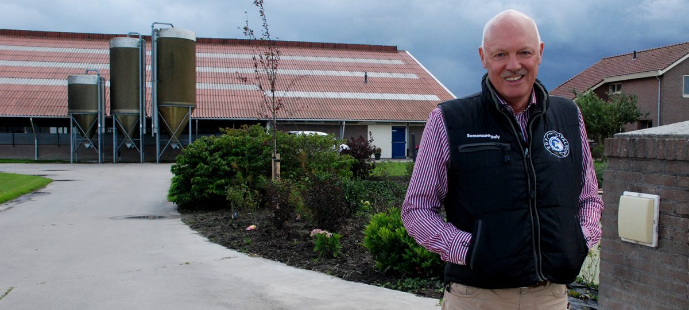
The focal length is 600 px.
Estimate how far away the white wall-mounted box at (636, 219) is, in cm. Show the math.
Edges: (638, 192), (638, 244)
Real size ≈ 33.4 cm
Size in the image = 244 - 192 = 52 px
Distance from the camera = focal length × real size / size in the image = 600 × 33.4 / 52 = 385.4 cm
